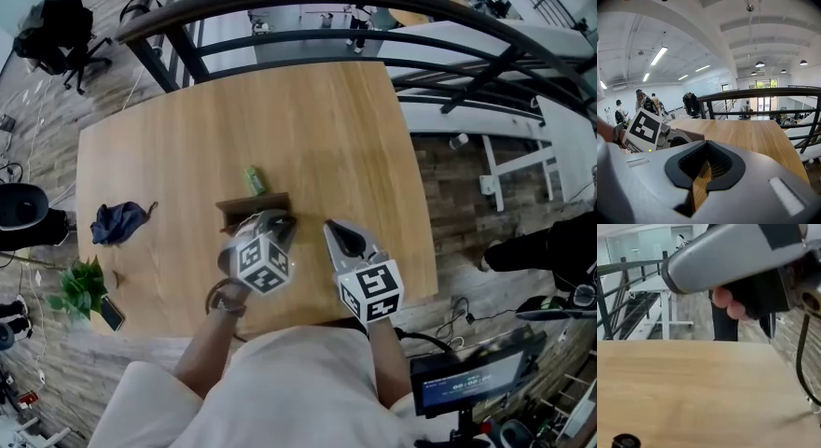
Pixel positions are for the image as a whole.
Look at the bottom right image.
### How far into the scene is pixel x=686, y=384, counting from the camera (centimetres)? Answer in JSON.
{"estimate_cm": 31.5}

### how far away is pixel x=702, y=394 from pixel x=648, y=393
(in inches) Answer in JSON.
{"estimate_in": 4.0}

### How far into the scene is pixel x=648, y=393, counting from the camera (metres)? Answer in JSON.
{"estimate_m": 0.269}

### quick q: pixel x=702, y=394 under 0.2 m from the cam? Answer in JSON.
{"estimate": false}

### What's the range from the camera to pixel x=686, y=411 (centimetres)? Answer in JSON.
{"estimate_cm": 25.0}

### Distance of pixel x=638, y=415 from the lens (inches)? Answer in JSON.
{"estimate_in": 8.6}

